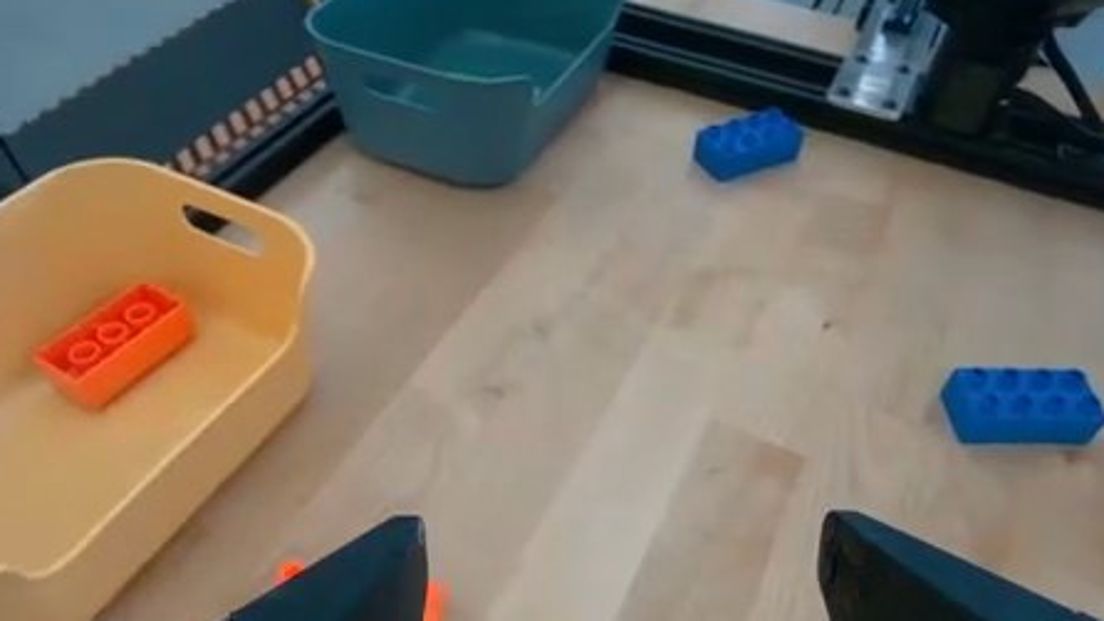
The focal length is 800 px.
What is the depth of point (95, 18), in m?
2.283
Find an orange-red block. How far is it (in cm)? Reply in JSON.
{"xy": [110, 350], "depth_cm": 37.0}
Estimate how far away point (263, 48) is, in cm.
219.1
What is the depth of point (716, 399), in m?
0.394
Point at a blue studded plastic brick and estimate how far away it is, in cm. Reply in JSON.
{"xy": [1013, 404], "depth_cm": 37.0}
